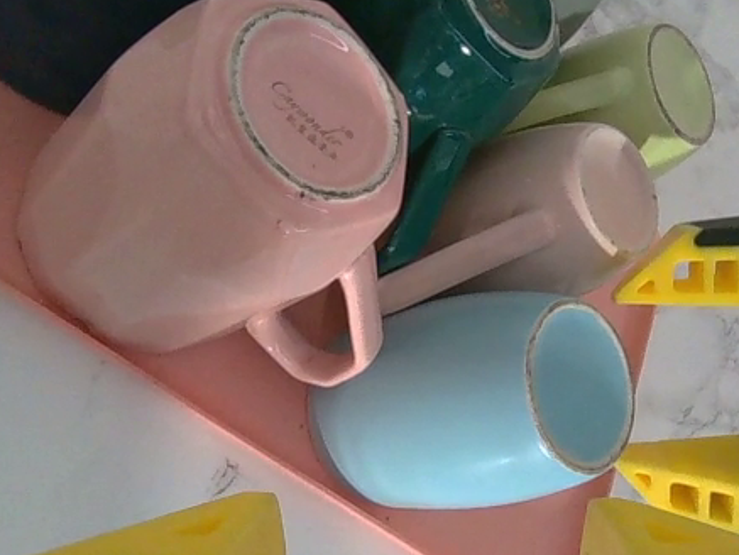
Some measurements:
Between the yellow-green mug at (640, 80) and the pale pink ceramic mug at (550, 212), the one farther from the gripper's fingertips is the yellow-green mug.
Taking the yellow-green mug at (640, 80) as reference, the dark green ceramic mug at (448, 0) appears on the left side in the photo.
the on-screen vertical direction for getting the dark green ceramic mug at (448, 0) to the pale pink ceramic mug at (550, 212) is down
the yellow-green mug at (640, 80) is the destination; in depth from the camera, the dark green ceramic mug at (448, 0) goes farther
